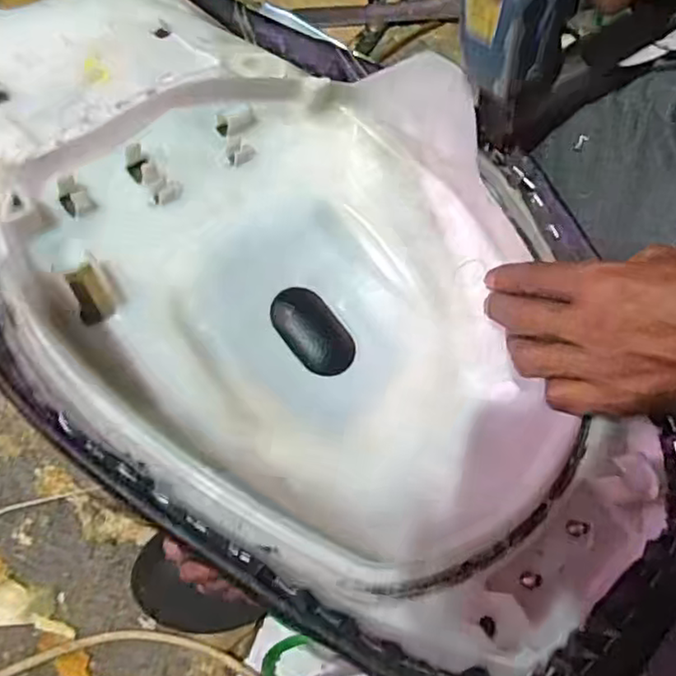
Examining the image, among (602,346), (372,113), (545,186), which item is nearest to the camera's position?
(602,346)

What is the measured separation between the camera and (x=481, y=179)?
1.414ft

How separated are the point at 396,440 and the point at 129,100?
29.3 centimetres

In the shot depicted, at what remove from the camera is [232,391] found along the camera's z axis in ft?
1.330

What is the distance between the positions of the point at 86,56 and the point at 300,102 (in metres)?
0.175

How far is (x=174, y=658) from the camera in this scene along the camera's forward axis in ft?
2.095

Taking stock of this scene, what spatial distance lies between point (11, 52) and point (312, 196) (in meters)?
0.269

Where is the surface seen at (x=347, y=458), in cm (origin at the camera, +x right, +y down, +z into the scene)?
(0.7, 6.8, 39.6)

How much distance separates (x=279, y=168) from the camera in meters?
0.453

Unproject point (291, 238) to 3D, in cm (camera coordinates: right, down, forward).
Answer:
(-3.2, -7.2, 44.9)

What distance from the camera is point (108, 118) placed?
434 millimetres

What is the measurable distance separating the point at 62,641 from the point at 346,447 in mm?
397

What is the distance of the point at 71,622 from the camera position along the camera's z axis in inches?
24.98

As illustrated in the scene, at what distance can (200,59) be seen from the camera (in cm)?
48.5

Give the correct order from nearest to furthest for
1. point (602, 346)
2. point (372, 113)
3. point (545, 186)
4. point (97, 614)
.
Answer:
point (602, 346)
point (545, 186)
point (372, 113)
point (97, 614)

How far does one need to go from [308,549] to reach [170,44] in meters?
0.401

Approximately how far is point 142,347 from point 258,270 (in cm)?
9.3

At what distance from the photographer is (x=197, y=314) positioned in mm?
419

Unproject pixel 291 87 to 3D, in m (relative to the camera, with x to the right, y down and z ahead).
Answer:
(-0.033, -0.183, 0.459)

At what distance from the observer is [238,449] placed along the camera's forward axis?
0.384 metres

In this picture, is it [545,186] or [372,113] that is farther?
[372,113]

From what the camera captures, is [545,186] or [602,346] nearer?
[602,346]
